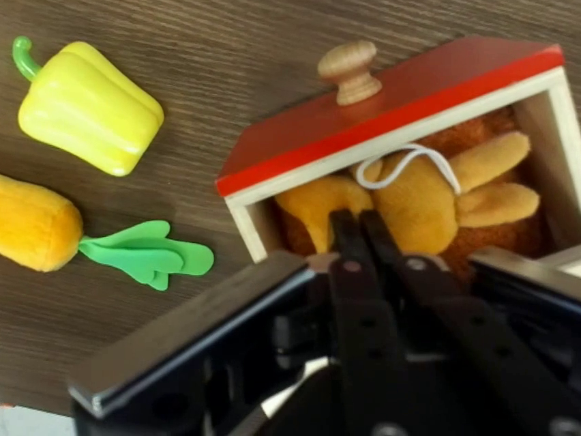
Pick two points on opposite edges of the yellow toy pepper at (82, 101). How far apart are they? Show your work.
Physical size ≈ 6.8 cm
Edge pixels: (20, 72), (154, 135)
Size in pixels = √((154 − 20)² + (135 − 72)²) = 148 px
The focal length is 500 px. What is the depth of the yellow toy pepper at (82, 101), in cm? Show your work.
Distance = focal length × physical size ÷ size in pixels = 500 × 6.8 ÷ 148 = 23.0 cm
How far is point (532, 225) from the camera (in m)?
0.19
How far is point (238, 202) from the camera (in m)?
0.18
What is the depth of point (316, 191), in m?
0.18
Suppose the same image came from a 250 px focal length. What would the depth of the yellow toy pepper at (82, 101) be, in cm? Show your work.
Distance = focal length × physical size ÷ size in pixels = 250 × 6.8 ÷ 148 = 11.5 cm
